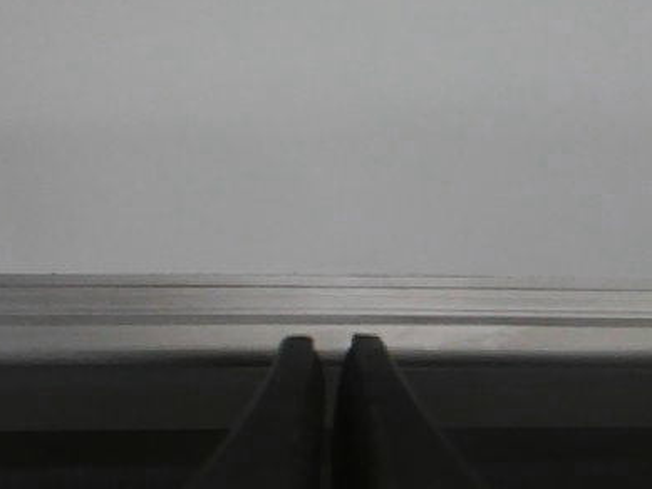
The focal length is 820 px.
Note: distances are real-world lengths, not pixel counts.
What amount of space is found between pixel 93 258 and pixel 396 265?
0.222 feet

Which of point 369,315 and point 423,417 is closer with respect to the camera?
point 423,417

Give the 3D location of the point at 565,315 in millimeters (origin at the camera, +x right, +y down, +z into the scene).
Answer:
(54, 16, 189)

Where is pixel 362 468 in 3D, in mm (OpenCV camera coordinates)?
(4, 22, 84)

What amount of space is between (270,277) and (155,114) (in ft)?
0.149

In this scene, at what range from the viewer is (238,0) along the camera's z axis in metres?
0.189

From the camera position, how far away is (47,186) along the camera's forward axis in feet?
0.607

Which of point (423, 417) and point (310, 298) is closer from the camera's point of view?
point (423, 417)

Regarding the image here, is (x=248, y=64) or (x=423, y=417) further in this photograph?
(x=248, y=64)

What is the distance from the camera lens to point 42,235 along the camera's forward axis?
185 mm

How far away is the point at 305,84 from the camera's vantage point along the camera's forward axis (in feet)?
0.620

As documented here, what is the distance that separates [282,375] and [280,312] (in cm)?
8.5

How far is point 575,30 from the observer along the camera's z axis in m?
0.193

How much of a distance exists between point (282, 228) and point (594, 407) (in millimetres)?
79

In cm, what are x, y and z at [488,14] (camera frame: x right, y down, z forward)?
(3.9, -5.5, 19.2)

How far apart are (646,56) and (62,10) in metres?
0.137

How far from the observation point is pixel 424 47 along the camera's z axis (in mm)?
191

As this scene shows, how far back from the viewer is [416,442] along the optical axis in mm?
86

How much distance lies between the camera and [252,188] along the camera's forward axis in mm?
188

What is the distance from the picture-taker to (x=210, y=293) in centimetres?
18.5
